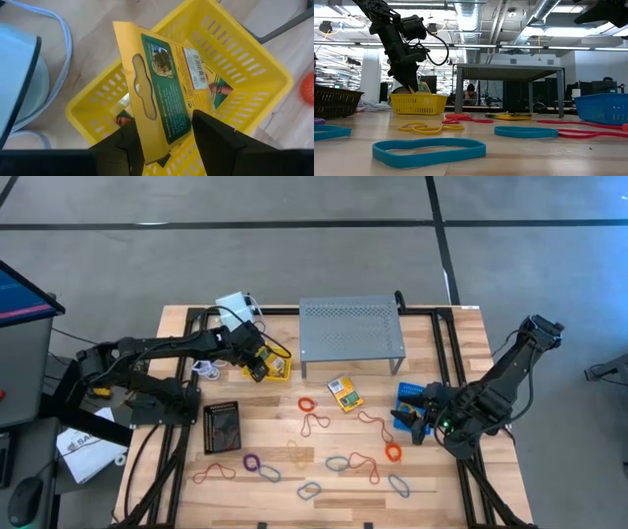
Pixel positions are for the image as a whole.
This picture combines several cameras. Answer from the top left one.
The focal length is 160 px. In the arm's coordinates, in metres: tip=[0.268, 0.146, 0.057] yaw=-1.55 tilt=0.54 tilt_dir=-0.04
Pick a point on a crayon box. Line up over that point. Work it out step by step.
Crayon box: at (164, 88)
Going straight down, the gripper lands at: (172, 117)
Gap right in the picture: about -0.008 m
Gap up in the picture: about 0.015 m
Picture right, in the arm's axes = (cos(yaw), sin(yaw)) = (cos(-1.55), sin(-1.55)) = (0.021, -1.000)
Picture up, in the arm's axes = (-sin(yaw), cos(yaw)) = (1.000, 0.021)
Move = gap right * picture right + gap up * picture up = -0.008 * (0.021, -1.000) + 0.015 * (1.000, 0.021) = (0.015, 0.008) m
Target = tip + move = (0.268, 0.146) + (0.015, 0.008) = (0.283, 0.154) m
Length of the move = sqrt(0.015^2 + 0.008^2) = 0.017 m
Already lined up (within 0.02 m)? 0.017 < 0.02, so yes
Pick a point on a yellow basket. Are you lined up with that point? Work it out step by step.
Yellow basket: at (255, 58)
Going straight down, the gripper lands at: (172, 117)
Gap right in the picture: about 0.075 m
Gap up in the picture: about 0.050 m
Picture right, in the arm's axes = (cos(yaw), sin(yaw)) = (cos(-1.55), sin(-1.55)) = (0.021, -1.000)
Picture up, in the arm's axes = (-sin(yaw), cos(yaw)) = (1.000, 0.021)
Move = gap right * picture right + gap up * picture up = 0.075 * (0.021, -1.000) + 0.050 * (1.000, 0.021) = (0.052, -0.074) m
Target = tip + move = (0.268, 0.146) + (0.052, -0.074) = (0.320, 0.072) m
Length of the move = sqrt(0.052^2 + (-0.074)^2) = 0.090 m
Lined up (within 0.02 m)? 0.090 >= 0.02, so no
